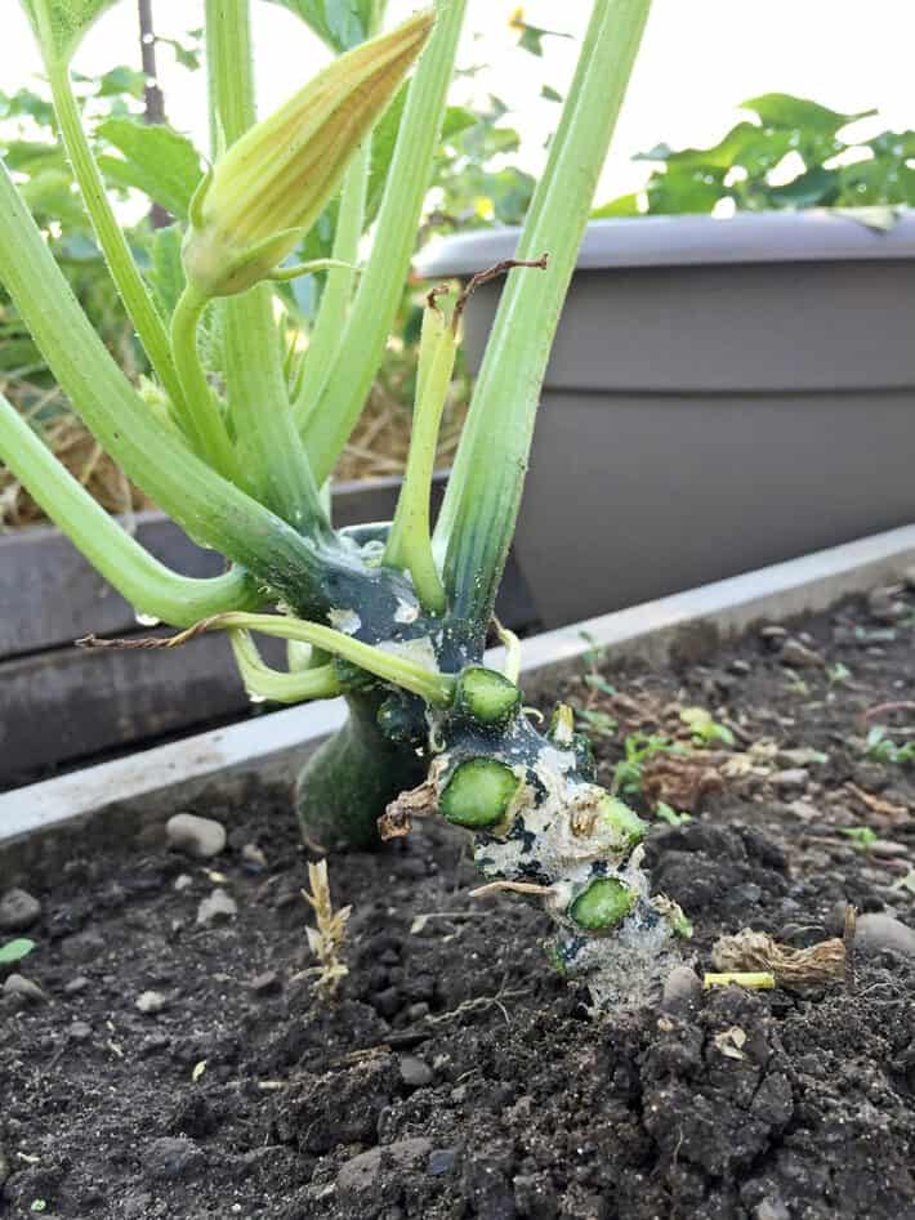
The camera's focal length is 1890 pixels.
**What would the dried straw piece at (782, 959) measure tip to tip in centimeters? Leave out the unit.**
3.6

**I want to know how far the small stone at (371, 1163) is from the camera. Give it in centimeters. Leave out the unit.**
49.2

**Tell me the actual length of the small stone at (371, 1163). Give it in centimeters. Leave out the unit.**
2.7

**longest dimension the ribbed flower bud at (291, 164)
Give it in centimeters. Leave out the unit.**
8.3

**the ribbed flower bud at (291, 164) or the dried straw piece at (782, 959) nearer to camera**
ribbed flower bud

